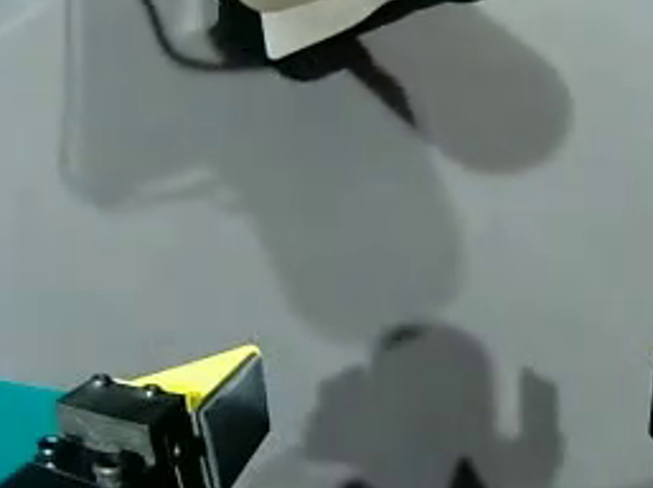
What's the z-distance of the spot at pixel [445, 451] from the camera? (in cm) Digits only.
27.3

Depth to the spot at pixel [59, 240], please. (in cm) Digits only.
33.1

How do the spot at pixel [390, 47] and the spot at pixel [567, 250] compare, which is closer to the camera?
spot at pixel [567, 250]

is the camera less than 60 cm away from the spot at pixel [453, 346]
Yes or no?
Yes

How far does the spot at pixel [329, 321] lie from the point of view of this shot? (in cm) Digits only.
30.1

Next, the distance between the spot at pixel [390, 47] and the spot at pixel [59, 240]. (in cm) Digits only.
26.2

